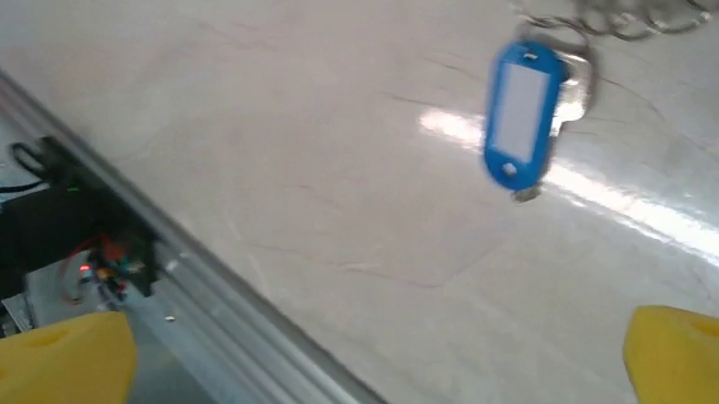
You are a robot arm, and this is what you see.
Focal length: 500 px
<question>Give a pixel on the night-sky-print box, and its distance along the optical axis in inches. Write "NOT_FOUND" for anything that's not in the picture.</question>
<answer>NOT_FOUND</answer>
